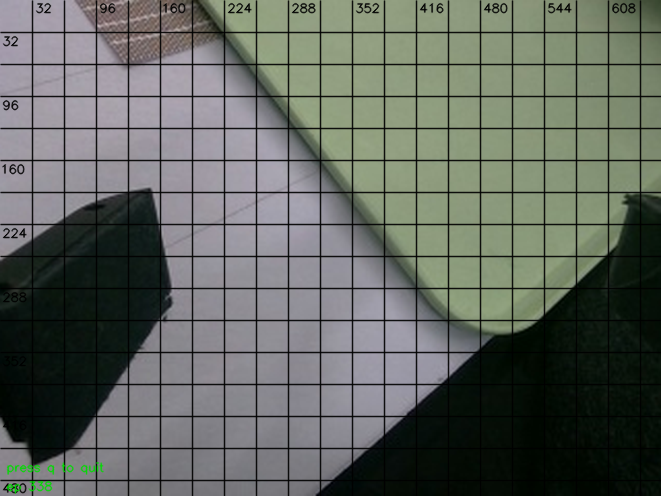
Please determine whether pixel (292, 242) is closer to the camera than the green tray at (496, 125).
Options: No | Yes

Yes

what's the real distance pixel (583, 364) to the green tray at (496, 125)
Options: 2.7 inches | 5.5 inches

5.5 inches

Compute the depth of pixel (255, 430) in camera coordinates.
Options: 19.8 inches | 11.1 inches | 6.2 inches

6.2 inches

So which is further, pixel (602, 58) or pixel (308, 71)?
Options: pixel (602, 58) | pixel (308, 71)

pixel (602, 58)

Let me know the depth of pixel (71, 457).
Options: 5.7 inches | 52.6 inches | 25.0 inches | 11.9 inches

5.7 inches

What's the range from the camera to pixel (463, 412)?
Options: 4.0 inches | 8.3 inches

8.3 inches

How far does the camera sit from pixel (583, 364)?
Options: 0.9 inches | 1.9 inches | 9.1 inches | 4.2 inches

9.1 inches

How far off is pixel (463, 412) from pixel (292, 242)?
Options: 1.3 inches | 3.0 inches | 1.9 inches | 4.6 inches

4.6 inches

